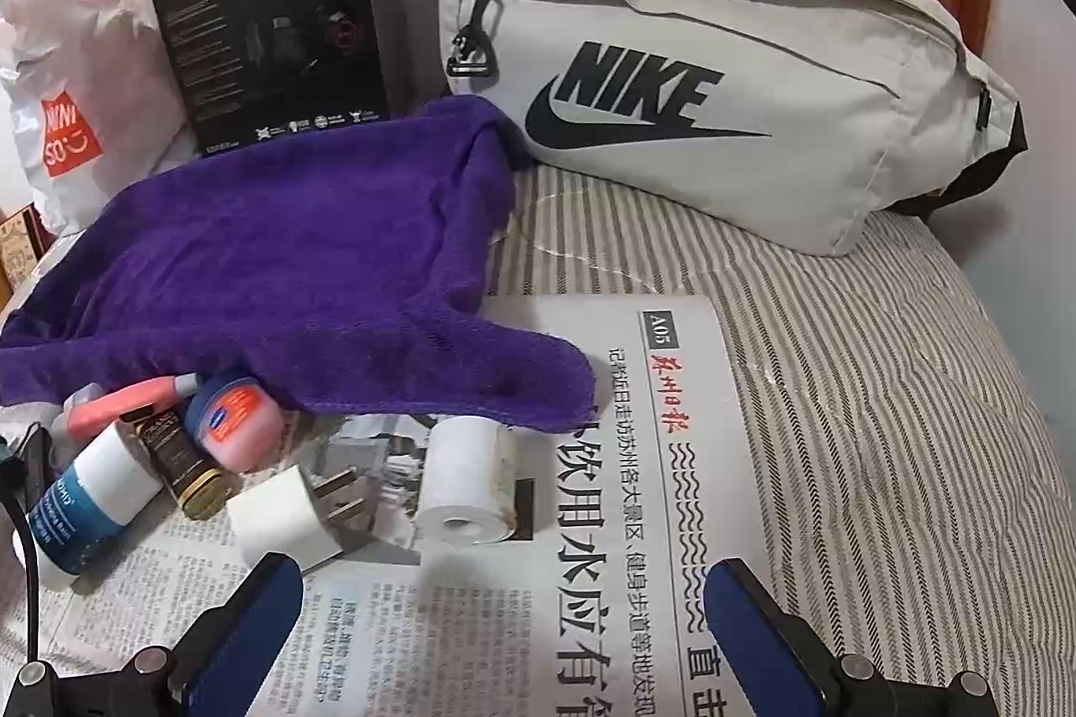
How wide is the white roll near column 468, row 470 where the fingers would close on it? A rough figure will do. Say it as you would aloud.
three centimetres

Please estimate the real-world length of the white roll near column 468, row 470, taking its longest visible dimension. A rough figure will do. Say it as you would aloud.
four centimetres

Find the distance between the white Nike bag near column 722, row 64 and the white roll near column 468, row 470. A rough figure will do. Say it as you would aloud.
twenty-four centimetres

